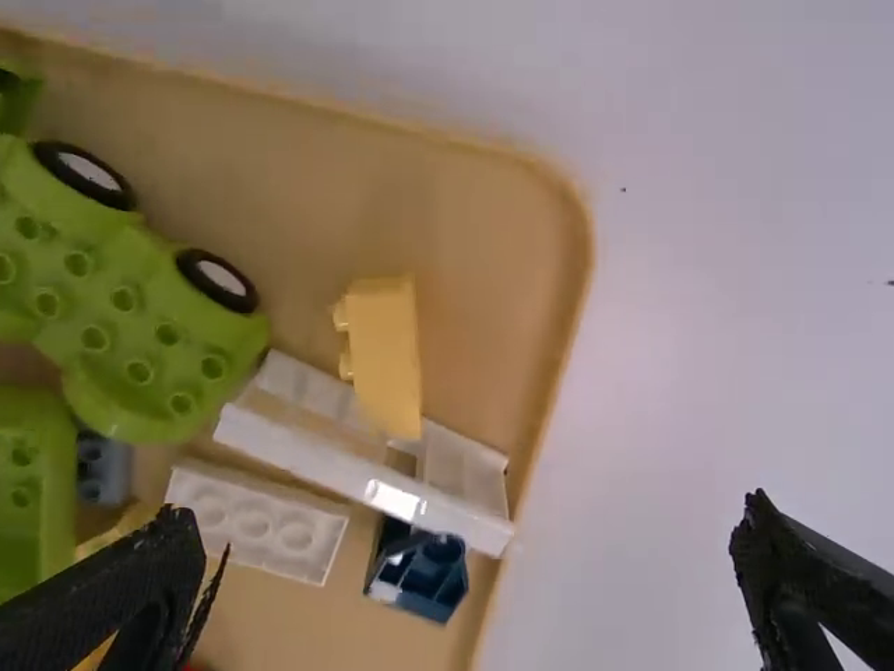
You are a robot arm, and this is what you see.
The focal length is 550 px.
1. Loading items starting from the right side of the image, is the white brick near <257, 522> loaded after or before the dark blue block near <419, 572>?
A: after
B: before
A
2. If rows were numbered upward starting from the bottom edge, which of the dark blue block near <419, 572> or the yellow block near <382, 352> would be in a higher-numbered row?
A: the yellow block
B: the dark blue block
A
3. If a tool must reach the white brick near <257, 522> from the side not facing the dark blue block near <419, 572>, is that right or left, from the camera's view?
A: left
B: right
A
